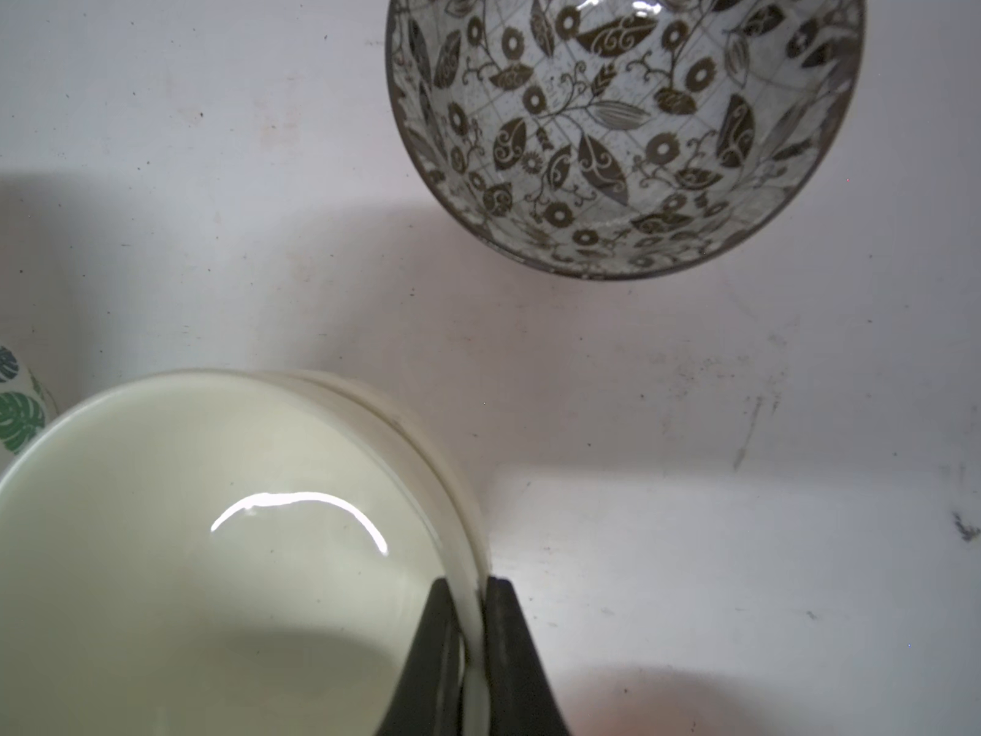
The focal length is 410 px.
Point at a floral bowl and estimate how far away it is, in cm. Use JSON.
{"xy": [623, 128], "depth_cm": 14.9}
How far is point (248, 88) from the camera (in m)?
0.17
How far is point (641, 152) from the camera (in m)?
0.15
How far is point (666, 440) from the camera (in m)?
0.15
